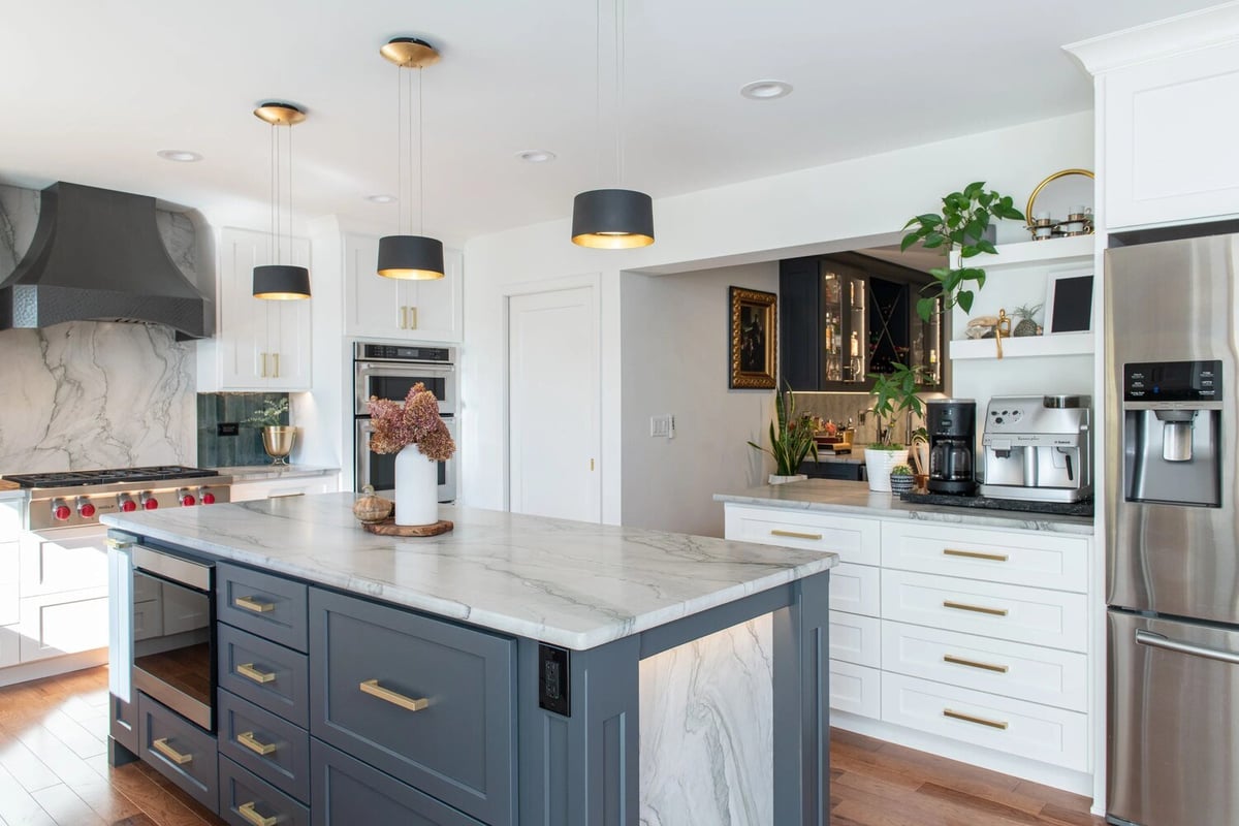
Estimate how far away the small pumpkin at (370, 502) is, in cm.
262.7
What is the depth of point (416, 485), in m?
2.502
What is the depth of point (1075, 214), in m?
3.133
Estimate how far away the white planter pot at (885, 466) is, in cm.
368.0
